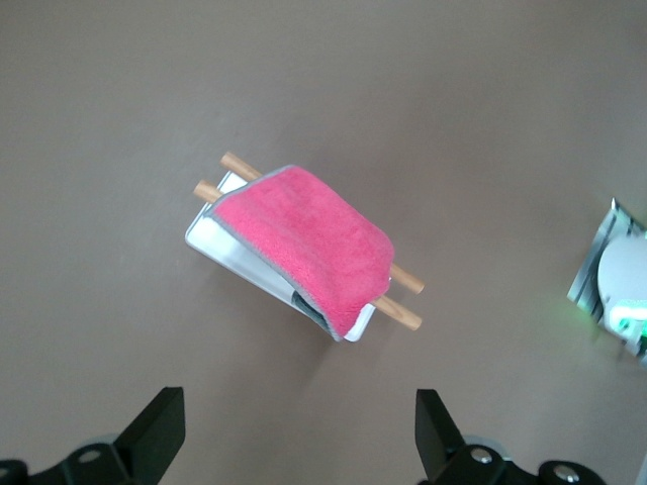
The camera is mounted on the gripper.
How far ahead along the tool axis is the towel at column 286, row 216 from the TCP (cm)? Number only. 19.3
how far left or right do the fingers have to go to be in line with the towel at column 286, row 216
Measure in cm. Number only. Use signs: + is left. +2.6
